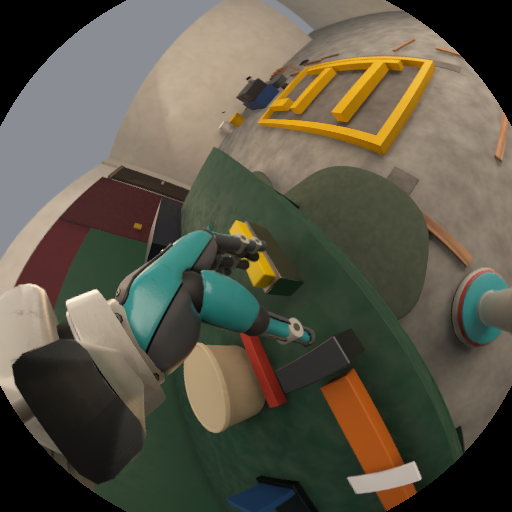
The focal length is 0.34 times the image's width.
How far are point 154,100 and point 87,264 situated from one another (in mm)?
4969

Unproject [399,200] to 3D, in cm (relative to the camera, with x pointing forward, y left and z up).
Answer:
(74.7, -86.1, 33.3)

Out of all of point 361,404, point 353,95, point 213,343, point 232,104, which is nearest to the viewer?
point 361,404

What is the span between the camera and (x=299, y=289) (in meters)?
0.247

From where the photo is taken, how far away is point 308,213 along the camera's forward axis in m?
1.282

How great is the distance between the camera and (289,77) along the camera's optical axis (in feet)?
7.800

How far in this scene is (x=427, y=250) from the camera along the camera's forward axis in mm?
595

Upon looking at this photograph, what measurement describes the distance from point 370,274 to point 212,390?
956 millimetres

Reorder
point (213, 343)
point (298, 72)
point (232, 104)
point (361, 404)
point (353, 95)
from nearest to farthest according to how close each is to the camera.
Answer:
point (361, 404)
point (213, 343)
point (353, 95)
point (298, 72)
point (232, 104)

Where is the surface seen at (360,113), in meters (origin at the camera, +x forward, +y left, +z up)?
(1.058, -1.025, 1.397)

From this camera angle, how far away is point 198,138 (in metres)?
4.011

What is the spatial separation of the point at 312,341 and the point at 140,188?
13.679ft

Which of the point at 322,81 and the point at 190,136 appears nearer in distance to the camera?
the point at 322,81

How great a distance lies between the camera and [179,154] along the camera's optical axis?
4.123 metres

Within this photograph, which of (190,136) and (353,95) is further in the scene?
(190,136)

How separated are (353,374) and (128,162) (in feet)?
19.350

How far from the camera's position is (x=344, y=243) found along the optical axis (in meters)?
0.999

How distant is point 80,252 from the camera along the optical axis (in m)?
0.703

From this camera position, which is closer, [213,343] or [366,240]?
[213,343]

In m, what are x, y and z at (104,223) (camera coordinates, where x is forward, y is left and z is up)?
(1.752, 2.144, 0.460)

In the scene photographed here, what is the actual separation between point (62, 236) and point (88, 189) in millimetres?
1399

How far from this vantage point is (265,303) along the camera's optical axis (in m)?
0.294

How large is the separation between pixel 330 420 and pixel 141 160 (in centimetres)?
581.6
